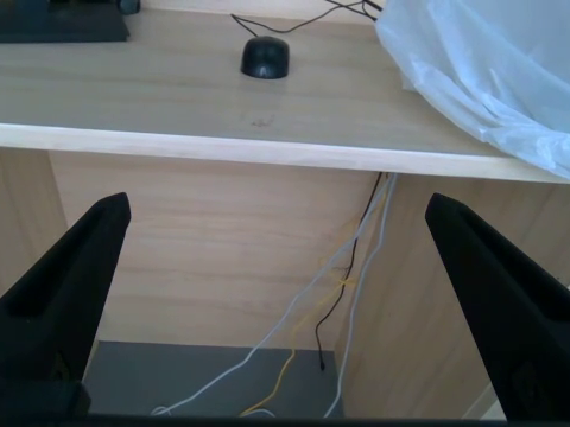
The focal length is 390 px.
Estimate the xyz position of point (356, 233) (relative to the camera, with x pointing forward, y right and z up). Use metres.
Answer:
(0.900, 0.165, -0.046)

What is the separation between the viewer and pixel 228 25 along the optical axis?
546mm

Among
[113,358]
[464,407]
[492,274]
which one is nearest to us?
[492,274]

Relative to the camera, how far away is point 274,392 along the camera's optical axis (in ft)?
3.506

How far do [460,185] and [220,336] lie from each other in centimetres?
81.1

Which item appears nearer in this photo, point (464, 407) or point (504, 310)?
point (504, 310)

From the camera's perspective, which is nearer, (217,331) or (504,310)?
(504,310)

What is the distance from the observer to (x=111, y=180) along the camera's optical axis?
2.544ft

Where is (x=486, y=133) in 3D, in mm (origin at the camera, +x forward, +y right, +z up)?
(287, 146, 58)

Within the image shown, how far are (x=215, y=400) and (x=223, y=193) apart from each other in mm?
607

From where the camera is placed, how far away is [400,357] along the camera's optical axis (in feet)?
2.517

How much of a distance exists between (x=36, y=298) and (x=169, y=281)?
95.7 cm

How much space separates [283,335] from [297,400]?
182 millimetres

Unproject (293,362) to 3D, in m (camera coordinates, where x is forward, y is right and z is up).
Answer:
(1.124, 0.025, -0.444)

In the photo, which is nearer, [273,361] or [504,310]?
[504,310]

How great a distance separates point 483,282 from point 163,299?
3.381 ft

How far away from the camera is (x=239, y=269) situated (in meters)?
0.970

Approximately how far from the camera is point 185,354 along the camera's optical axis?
1.112m

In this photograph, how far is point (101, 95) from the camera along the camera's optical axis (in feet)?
0.979

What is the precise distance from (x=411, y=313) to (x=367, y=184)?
279 mm

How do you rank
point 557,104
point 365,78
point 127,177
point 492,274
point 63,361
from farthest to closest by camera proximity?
1. point 127,177
2. point 365,78
3. point 557,104
4. point 492,274
5. point 63,361

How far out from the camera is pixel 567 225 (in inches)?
16.74

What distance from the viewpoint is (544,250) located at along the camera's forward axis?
451mm
